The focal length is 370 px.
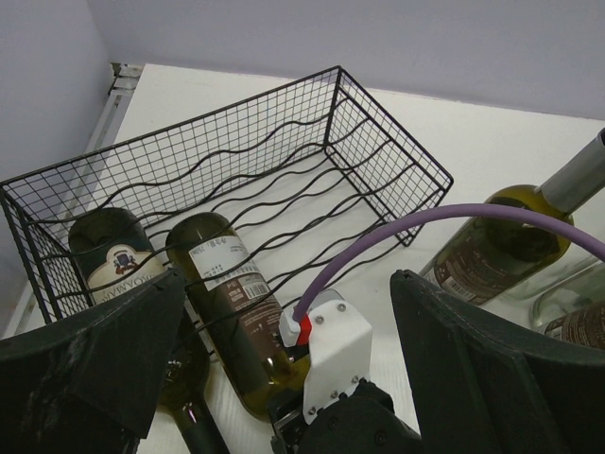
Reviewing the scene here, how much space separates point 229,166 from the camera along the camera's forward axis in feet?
1.741

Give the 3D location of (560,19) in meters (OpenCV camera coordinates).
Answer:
(0.382, -0.317, 0.549)

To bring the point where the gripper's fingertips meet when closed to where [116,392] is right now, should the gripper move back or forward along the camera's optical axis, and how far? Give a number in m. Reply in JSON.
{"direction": "back", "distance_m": 0.052}

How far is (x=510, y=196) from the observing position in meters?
0.298

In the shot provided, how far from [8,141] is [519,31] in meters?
0.713

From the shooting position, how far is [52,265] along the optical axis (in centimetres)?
35.3

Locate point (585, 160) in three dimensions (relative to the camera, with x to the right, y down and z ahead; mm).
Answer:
(183, -46, 238)

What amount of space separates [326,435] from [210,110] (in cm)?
53.0

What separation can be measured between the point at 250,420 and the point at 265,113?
0.438 meters

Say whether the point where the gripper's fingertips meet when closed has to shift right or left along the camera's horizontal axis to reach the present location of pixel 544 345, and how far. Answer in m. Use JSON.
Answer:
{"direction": "right", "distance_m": 0.054}

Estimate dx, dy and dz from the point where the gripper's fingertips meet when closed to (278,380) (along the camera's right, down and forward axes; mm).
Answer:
(-16, 107, 163)

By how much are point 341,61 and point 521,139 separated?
341 millimetres

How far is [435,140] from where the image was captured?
0.614 meters

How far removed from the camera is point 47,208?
0.451 meters

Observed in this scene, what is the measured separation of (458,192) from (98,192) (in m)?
0.513

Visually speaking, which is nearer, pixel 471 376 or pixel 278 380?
pixel 471 376

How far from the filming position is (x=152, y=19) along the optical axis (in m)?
0.571

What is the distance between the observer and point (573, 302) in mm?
407

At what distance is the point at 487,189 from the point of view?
0.571 m

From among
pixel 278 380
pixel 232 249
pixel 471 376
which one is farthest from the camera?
pixel 232 249

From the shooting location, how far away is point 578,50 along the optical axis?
0.588 metres

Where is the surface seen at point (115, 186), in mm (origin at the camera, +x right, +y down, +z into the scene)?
(-253, -60, 493)

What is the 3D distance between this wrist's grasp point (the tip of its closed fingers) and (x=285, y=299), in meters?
0.299

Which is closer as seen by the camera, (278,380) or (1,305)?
(278,380)

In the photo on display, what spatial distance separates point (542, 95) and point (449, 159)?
24.5cm

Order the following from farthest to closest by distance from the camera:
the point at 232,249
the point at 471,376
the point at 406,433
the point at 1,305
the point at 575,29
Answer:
the point at 575,29 → the point at 1,305 → the point at 232,249 → the point at 406,433 → the point at 471,376

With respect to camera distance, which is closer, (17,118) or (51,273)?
(51,273)
